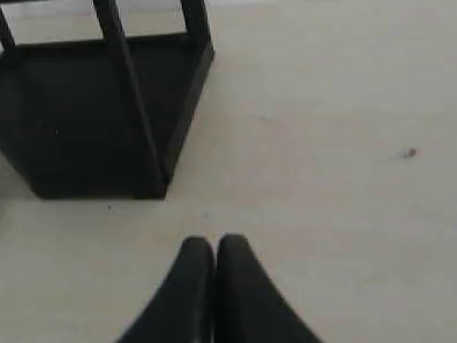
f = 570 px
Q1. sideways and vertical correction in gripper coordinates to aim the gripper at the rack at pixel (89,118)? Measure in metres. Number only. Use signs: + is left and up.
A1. [0.110, -0.102]

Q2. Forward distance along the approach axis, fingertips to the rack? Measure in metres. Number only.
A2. 0.382

